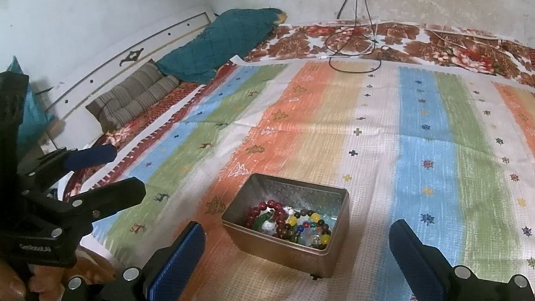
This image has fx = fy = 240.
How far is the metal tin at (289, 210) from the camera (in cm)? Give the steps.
Actual span ≈ 11.3 cm
Edges: (272, 261), (299, 181)
Apparent span = √((299 − 272)² + (261 − 181)²) = 84 px
Distance = focal length × actual span / apparent span = 240 × 11.3 / 84 = 32.3 cm
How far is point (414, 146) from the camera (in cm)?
40.8
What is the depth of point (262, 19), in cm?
104.9
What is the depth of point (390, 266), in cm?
26.2
